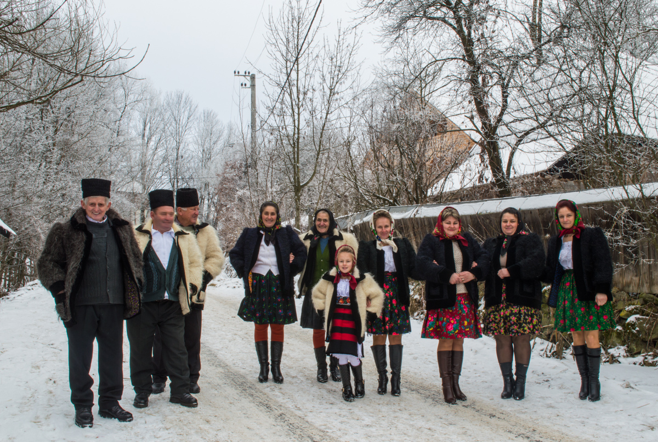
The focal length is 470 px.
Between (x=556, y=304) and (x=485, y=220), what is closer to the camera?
(x=556, y=304)

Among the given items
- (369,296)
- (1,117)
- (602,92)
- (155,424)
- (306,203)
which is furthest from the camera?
(306,203)

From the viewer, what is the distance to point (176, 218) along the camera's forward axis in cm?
494

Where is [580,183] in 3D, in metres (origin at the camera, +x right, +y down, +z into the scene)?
(4.65, -0.68, 8.64)

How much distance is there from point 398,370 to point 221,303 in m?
7.27

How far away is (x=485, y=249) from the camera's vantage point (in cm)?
475

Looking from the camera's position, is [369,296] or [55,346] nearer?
[369,296]

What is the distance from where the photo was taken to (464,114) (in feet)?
34.0

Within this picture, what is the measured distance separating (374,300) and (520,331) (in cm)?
138

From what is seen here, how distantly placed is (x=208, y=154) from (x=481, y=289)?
35.5 m

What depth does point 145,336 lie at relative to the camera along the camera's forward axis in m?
4.13

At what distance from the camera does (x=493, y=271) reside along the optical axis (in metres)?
4.65

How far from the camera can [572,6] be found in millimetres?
6203

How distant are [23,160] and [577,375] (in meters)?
12.6

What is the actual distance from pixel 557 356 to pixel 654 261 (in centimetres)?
158

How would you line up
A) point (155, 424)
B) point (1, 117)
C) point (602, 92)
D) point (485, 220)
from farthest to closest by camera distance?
point (1, 117) > point (485, 220) > point (602, 92) > point (155, 424)

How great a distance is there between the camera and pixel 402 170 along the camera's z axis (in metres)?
10.2

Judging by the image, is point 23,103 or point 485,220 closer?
point 23,103

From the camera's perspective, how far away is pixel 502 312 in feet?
14.7

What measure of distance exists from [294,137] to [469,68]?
165 inches

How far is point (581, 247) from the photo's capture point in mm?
4336

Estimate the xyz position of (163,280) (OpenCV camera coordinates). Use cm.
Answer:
(-147, 53, 416)

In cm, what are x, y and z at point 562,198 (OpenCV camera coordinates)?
(329, -32, 659)
